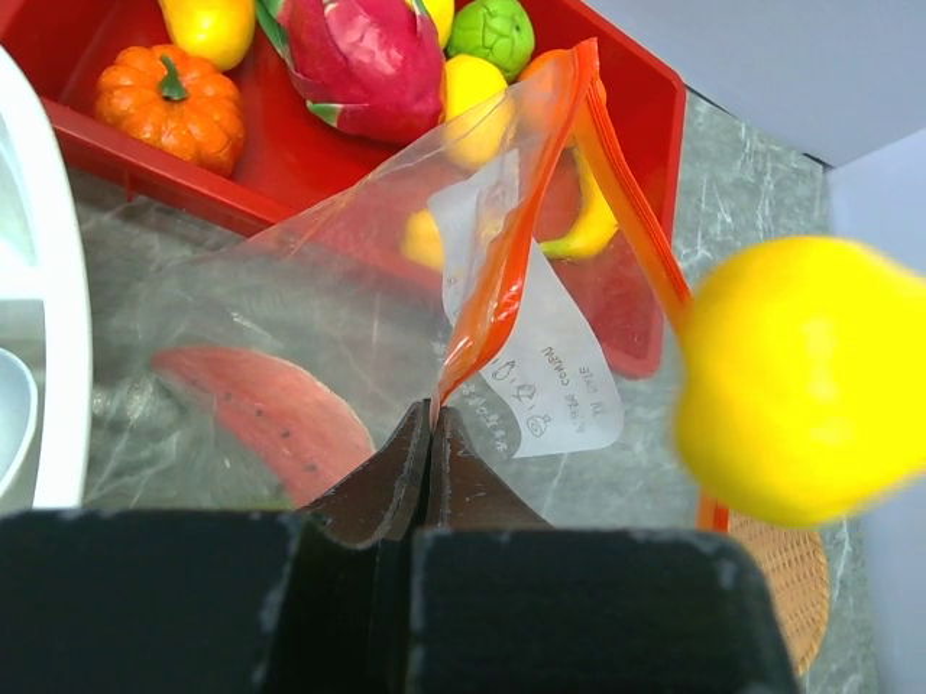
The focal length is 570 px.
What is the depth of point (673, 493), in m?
0.510
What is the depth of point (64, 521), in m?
0.034
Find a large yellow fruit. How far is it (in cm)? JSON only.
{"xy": [799, 415], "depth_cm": 12.5}
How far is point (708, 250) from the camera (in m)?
0.602
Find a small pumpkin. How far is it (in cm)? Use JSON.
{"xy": [162, 94], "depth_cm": 30.7}
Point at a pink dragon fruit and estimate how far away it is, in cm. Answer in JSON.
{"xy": [365, 58], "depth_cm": 34.1}
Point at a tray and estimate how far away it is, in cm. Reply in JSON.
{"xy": [297, 162], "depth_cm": 39.3}
